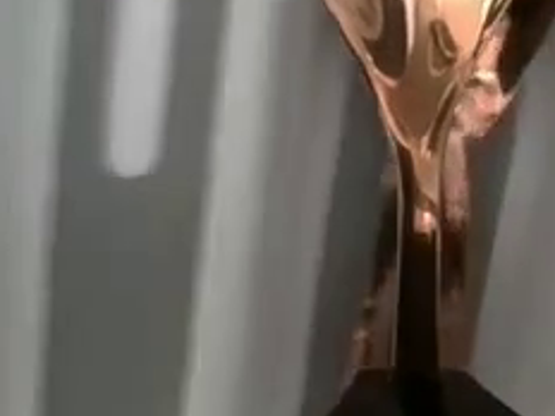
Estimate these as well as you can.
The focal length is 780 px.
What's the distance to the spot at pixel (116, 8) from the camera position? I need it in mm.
155 millimeters.

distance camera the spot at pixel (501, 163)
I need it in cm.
13.9 centimeters.

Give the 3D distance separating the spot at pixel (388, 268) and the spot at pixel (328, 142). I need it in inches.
1.1 inches.

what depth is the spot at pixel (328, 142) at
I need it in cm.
15.2 centimeters.

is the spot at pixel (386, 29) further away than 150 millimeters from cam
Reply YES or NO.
NO.

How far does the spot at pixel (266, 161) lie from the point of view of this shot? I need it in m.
0.155 meters.

